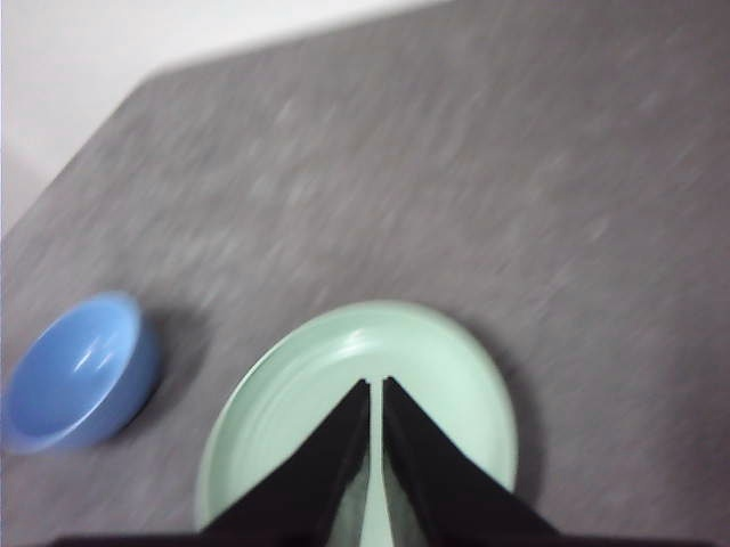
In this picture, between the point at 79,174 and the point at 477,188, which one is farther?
the point at 79,174

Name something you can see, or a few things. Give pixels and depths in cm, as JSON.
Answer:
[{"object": "plate", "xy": [308, 393], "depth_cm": 36.1}, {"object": "bowl", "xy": [79, 372], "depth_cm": 46.7}]

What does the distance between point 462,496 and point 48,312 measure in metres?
0.643

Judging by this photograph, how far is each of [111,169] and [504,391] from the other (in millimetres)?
697

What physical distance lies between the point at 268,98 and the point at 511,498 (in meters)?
0.689

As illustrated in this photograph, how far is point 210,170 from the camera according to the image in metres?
0.633

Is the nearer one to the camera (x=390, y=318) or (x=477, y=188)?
(x=390, y=318)

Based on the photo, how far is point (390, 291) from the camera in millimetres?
396

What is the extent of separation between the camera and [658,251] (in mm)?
324

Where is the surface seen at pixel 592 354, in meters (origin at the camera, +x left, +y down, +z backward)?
(-0.128, 0.049, -0.302)

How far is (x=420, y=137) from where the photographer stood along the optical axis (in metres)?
0.497

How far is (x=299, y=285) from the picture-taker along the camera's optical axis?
0.442 metres

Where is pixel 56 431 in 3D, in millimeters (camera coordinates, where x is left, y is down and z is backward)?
(254, 128, -414)

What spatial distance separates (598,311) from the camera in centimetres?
31.7

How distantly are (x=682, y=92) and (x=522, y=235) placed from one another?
169 millimetres

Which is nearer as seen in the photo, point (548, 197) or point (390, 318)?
point (390, 318)

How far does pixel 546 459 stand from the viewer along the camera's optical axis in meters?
0.279

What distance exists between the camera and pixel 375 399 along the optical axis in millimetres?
338
